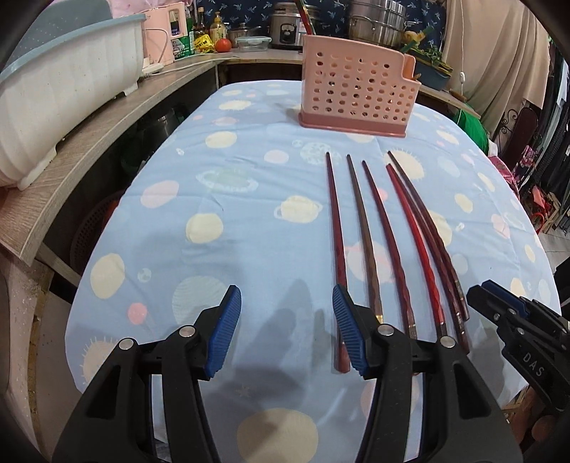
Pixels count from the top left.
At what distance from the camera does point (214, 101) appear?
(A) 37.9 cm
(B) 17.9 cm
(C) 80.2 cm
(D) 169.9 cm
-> A
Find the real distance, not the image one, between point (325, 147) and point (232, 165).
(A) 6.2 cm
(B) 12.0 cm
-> B
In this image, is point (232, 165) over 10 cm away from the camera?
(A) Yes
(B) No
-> A
